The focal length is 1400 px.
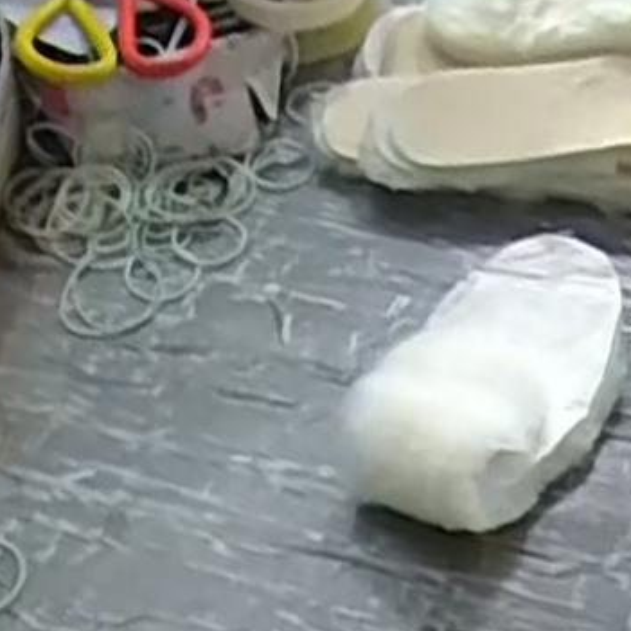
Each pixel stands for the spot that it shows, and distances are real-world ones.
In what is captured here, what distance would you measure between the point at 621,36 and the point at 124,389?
325mm

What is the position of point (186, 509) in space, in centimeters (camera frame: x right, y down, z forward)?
(-5.9, 8.8, 63.4)

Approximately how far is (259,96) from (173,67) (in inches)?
2.32

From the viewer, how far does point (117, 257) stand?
0.747 meters

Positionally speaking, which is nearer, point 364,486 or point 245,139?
point 364,486

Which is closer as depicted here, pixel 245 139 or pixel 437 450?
pixel 437 450

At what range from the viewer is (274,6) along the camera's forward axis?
2.558ft

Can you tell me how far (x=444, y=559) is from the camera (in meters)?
0.606

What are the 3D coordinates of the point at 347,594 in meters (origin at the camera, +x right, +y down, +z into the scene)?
(0.013, 0.119, 0.602)

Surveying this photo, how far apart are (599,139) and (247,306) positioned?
0.202m

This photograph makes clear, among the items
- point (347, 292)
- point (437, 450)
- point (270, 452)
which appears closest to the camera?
point (437, 450)

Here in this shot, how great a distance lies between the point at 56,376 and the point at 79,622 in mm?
146

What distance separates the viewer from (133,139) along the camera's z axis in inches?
30.36

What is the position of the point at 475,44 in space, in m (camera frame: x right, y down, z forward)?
(0.090, -0.153, 0.787)

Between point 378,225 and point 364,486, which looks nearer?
point 364,486

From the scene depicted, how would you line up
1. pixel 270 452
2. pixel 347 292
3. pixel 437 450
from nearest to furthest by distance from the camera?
pixel 437 450
pixel 270 452
pixel 347 292

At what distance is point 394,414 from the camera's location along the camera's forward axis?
60.8 cm

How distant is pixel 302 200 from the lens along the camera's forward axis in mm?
780

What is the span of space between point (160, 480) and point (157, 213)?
17.7 cm

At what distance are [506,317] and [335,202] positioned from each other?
0.444 ft

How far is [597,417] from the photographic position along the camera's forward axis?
0.648 m

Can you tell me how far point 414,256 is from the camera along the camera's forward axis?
743mm

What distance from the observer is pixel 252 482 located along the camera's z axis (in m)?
0.642
